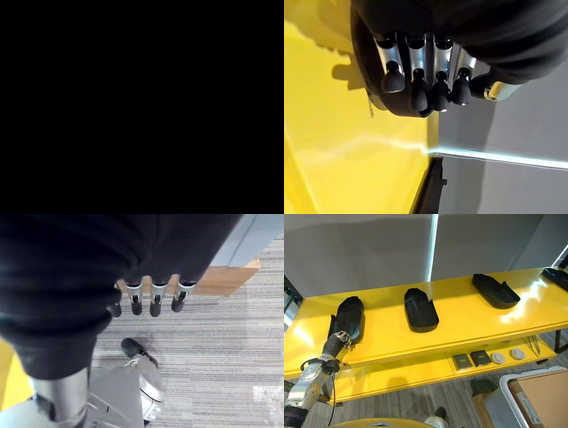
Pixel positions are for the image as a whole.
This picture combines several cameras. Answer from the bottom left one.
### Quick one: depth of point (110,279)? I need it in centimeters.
Close to 6.6 centimeters.

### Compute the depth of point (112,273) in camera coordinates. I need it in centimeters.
Approximately 6.5 centimeters.

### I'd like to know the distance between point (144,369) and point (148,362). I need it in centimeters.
It comes to 7.3 centimeters.

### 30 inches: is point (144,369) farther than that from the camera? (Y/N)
N.

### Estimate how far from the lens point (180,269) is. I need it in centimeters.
Looks like 10.2 centimeters.

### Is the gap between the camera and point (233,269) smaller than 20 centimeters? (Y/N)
N.

